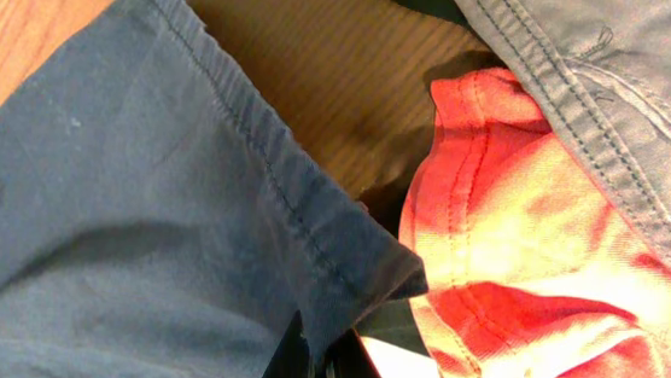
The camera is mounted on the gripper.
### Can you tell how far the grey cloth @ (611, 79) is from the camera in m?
0.120m.

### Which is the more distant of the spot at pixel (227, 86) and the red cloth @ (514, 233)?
The spot at pixel (227, 86).

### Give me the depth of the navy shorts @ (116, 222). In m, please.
0.201m.

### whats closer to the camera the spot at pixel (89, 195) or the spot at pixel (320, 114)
The spot at pixel (320, 114).

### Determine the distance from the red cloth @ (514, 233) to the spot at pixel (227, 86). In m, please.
0.123m.

